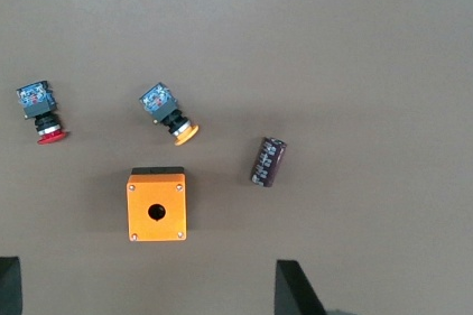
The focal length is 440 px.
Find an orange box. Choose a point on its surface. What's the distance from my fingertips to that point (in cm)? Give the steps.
Where the fingertips would meet: pixel (152, 270), depth ~ 16.4 cm
Orange box: pixel (154, 188), depth ~ 53.8 cm
Forward = object depth - fingertip depth = 53.8 - 16.4 = 37.4 cm
Right of the fingertips ~ -2.2 cm
Down from the fingertips ~ 3.4 cm
Total distance = sqrt(forward**2 + right**2 + down**2) = sqrt(37.4**2 + (-2.2)**2 + 3.4**2) = 37.6 cm
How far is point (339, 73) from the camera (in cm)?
57.1
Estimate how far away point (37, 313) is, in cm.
63.8
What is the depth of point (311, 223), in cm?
61.1
